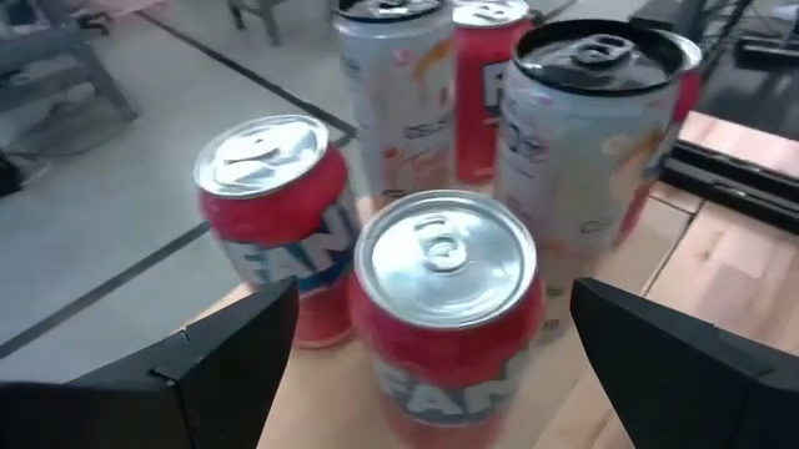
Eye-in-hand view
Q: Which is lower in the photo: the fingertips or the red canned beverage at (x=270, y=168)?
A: The fingertips.
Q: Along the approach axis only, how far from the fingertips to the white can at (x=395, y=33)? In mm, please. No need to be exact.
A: About 94 mm.
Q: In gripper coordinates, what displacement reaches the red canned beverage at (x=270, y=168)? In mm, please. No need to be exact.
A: 63 mm to the left, 23 mm up, 61 mm forward.
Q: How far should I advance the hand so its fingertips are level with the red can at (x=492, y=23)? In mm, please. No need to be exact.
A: About 170 mm.
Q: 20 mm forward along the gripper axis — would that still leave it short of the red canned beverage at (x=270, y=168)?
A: Yes.
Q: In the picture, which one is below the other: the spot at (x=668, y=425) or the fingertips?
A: The spot at (x=668, y=425).
